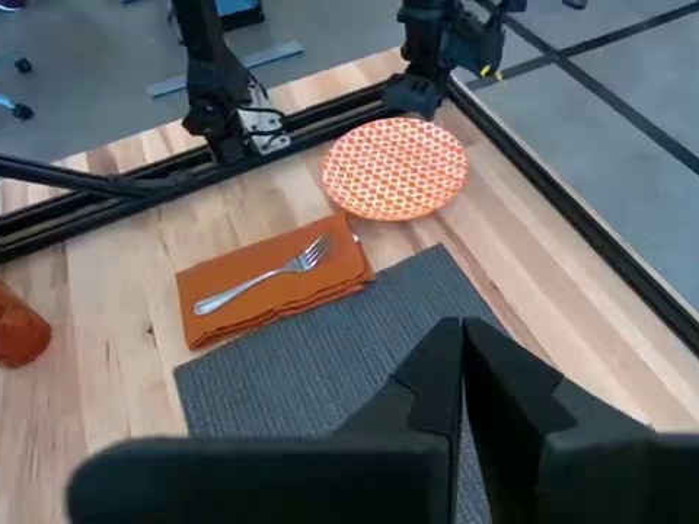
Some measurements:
A string stretched from the silver fork at [303, 262] to the silver utensil handle at [216, 300] would measure 11.5cm.
The span of the round orange-patterned plate at [395, 166] from edge to edge is 21.0cm.
The longest visible dimension of the brown napkin at [294, 291] is 23.3cm.
